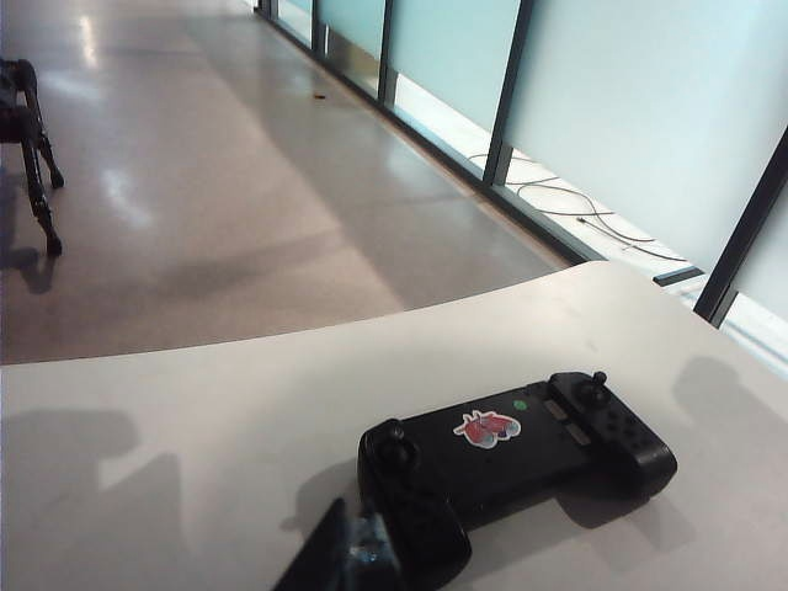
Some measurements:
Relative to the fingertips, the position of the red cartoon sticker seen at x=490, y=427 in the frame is higher.
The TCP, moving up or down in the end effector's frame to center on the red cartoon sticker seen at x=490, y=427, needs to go 21 centimetres down.
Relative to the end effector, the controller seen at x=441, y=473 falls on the right.
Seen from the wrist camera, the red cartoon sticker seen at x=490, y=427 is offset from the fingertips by 7 centimetres to the right.
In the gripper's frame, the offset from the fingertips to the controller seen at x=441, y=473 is 3 centimetres to the right, 20 centimetres down and 20 centimetres forward.
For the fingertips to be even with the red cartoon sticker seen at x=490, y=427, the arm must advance 25 centimetres.
